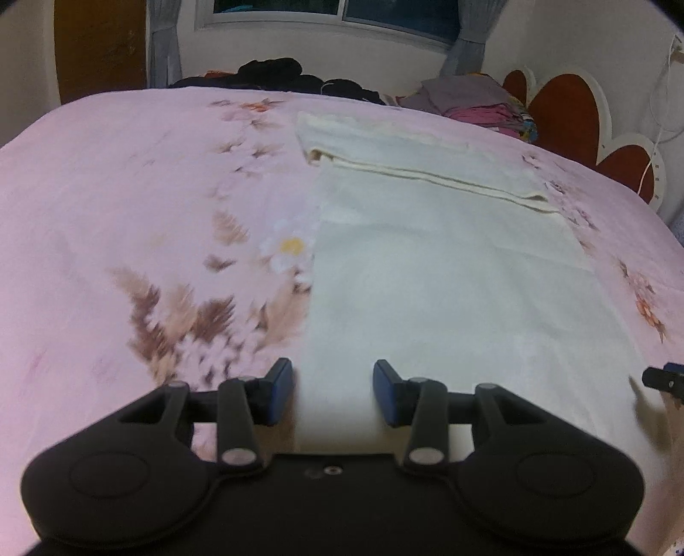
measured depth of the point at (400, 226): 304 millimeters
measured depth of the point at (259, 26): 1413 millimeters
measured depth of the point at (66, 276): 198 millimeters
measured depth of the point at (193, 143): 362 millimeters
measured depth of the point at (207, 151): 352 millimeters
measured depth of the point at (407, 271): 266 millimeters
